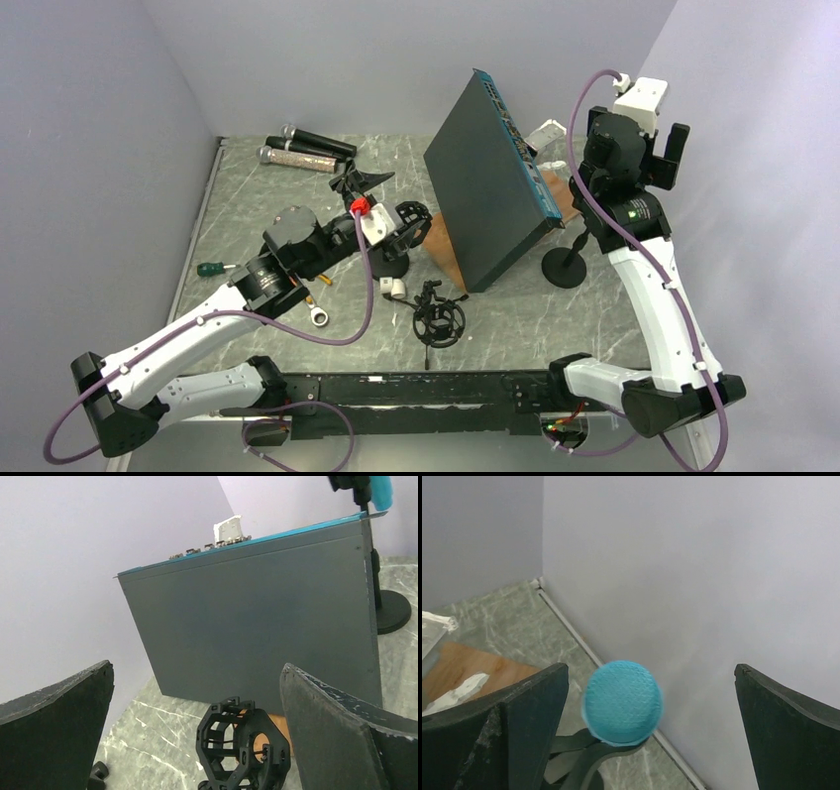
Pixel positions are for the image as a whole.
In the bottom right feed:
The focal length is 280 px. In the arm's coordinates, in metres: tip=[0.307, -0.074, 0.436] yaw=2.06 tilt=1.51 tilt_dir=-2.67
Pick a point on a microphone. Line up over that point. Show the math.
Microphone: at (623, 702)
Spot straight below the gripper: (645, 674)
Offset right in the image ~ -0.010 m
Offset up in the image ~ -0.014 m
Image right, in the arm's axes = (cos(yaw), sin(yaw)) = (cos(2.06), sin(2.06)) = (-0.470, 0.883)
Image up, in the arm's axes = (-sin(yaw), cos(yaw)) = (-0.883, -0.470)
Move = offset right * image right + offset up * image up = -0.010 * (-0.470, 0.883) + (-0.014) * (-0.883, -0.470) = (0.017, -0.002) m
Target = tip + move = (0.307, -0.074) + (0.017, -0.002) = (0.324, -0.076) m
Length of the move = sqrt(0.017**2 + (-0.002)**2) = 0.017 m
Already lined up (within 0.02 m)? 0.017 < 0.02, so yes
